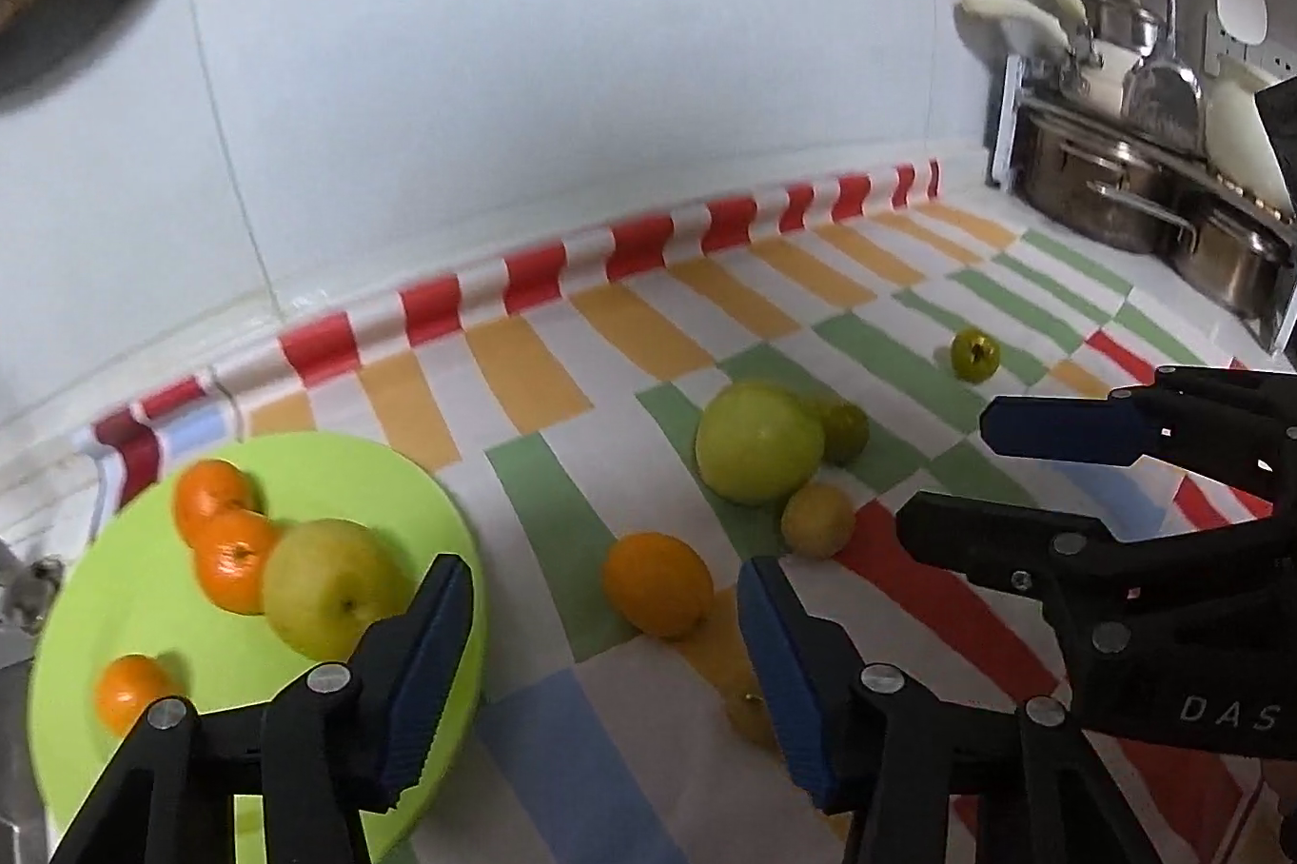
the orange seen at (656, 579) camera depth ... 177 mm
depth to the green plate ... 193 mm
the orange seen at (656, 579) measured width ... 37 mm
Euclidean the orange seen at (656, 579)–the green plate seen at (132, 597) ... 234 mm
